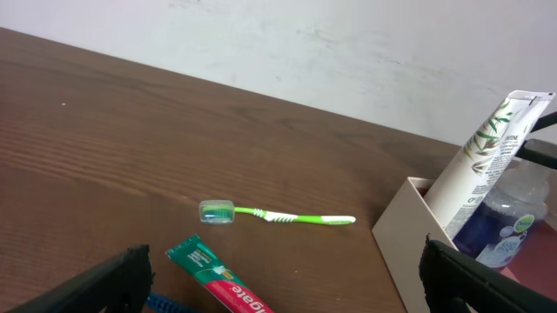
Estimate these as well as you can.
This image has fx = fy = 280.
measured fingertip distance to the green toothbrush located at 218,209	8.8 inches
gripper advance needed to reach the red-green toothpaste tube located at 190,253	4.8 inches
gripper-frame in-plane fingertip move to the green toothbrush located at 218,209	2.7 inches left; 4.5 inches down
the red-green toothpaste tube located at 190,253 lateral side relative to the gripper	left
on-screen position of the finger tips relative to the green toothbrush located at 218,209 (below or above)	below
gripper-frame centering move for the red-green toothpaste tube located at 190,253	3.3 inches left; 4.8 inches down
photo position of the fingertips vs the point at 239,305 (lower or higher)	higher
